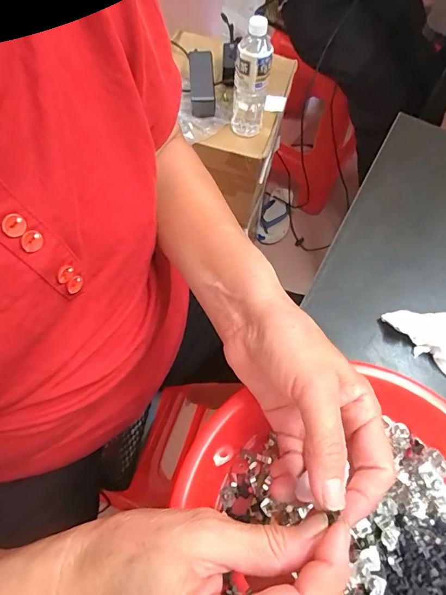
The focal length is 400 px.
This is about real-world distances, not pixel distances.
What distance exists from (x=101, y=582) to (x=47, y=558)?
34 mm

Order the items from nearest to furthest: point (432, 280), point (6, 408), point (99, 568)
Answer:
point (99, 568) < point (6, 408) < point (432, 280)

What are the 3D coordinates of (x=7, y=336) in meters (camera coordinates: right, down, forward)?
(-0.134, 0.024, 0.249)

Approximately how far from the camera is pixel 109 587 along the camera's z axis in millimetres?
169

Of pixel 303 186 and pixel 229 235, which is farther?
pixel 303 186

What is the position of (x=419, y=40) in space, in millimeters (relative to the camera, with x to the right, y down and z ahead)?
(431, -565, 879)

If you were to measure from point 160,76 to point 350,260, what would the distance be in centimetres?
21.9

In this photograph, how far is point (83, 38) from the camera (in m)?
0.22

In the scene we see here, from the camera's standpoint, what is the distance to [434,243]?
380 mm

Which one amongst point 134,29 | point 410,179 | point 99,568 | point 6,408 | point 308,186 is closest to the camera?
point 99,568

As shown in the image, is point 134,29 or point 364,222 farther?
point 364,222

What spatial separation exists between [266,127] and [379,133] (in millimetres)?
239

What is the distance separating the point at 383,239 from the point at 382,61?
2.317 ft

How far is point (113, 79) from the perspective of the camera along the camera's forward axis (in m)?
0.24

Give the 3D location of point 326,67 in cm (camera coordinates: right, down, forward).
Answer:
(23.4, -52.0, 90.3)

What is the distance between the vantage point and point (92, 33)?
0.22 meters

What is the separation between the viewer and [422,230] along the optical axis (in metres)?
0.39

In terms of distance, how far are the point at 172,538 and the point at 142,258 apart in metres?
0.21

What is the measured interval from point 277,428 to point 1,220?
207 mm

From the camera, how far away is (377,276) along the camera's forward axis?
35.8 cm

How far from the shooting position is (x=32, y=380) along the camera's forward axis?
28.2 cm

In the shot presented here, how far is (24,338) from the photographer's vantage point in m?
0.26

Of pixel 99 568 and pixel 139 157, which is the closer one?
pixel 99 568
